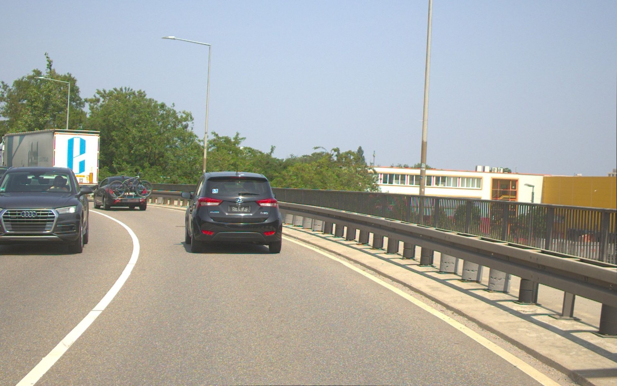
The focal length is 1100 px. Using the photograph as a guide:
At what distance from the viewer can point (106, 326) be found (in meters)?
11.1

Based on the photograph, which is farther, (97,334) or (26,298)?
(26,298)

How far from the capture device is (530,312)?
39.1 ft

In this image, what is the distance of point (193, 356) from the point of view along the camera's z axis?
9408 mm

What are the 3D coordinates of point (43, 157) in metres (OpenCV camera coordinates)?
(-15.60, -1.89, 65.38)

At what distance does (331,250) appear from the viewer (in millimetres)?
22681

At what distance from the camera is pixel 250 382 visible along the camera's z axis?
26.8 feet

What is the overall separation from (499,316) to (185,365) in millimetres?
4127

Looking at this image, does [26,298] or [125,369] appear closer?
[125,369]

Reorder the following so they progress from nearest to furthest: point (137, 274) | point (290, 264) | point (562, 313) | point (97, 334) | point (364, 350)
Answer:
1. point (364, 350)
2. point (97, 334)
3. point (562, 313)
4. point (137, 274)
5. point (290, 264)

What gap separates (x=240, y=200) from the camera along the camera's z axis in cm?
2060

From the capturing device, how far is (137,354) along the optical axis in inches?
372

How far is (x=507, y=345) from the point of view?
1003 cm

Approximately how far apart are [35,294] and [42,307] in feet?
5.26

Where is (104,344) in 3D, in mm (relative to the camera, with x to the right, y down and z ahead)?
(-1825, 1398, 9971)

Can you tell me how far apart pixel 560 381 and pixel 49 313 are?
20.2 ft

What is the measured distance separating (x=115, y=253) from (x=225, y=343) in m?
11.2

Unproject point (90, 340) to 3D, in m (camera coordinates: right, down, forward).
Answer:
(-2.00, 1.39, 10.18)

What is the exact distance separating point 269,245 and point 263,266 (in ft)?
7.65

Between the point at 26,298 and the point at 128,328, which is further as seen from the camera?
the point at 26,298

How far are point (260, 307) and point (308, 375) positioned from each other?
14.3 ft

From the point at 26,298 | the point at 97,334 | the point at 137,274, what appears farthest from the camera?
the point at 137,274

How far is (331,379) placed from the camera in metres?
8.42
